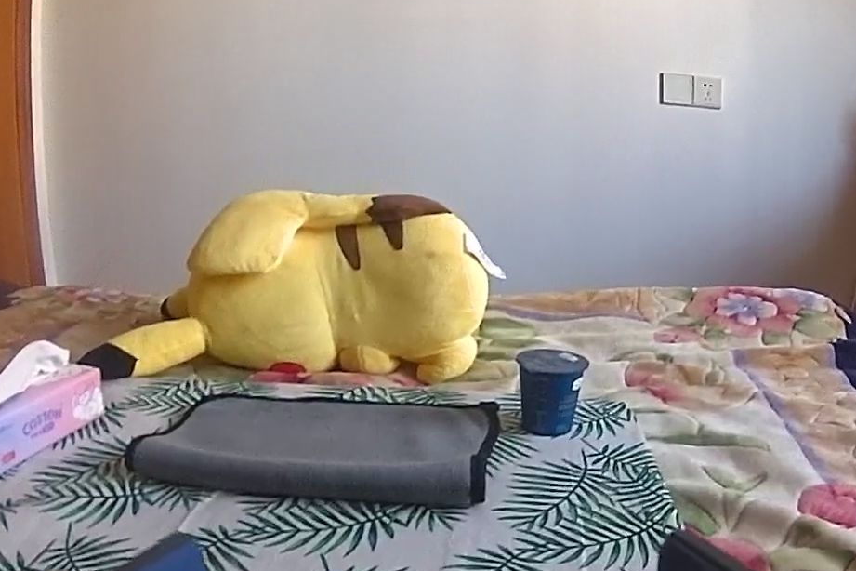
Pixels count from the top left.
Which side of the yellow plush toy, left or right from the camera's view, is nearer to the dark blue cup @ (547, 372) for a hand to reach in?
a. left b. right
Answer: b
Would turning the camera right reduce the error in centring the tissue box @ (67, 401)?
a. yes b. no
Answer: b
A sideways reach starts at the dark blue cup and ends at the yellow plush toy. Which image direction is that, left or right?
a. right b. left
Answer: b
